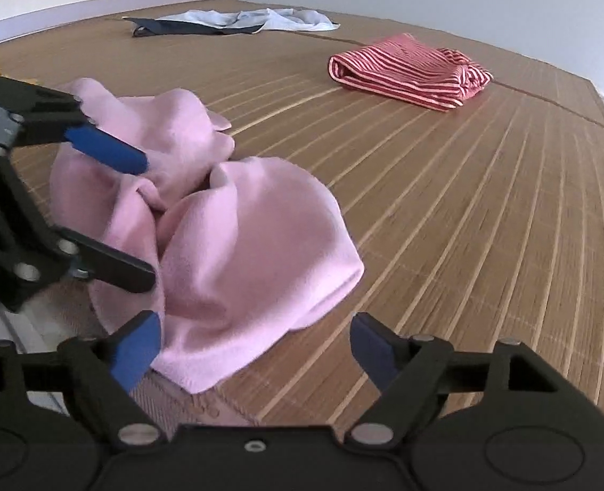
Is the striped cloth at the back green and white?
No, red and white.
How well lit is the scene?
The scene is evenly and fairly brightly lit, so the fabrics are easy to see.
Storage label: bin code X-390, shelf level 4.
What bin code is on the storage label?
The bin code on the label is X-390.
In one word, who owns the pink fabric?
Unknown
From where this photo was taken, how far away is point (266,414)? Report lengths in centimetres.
16.6 cm.
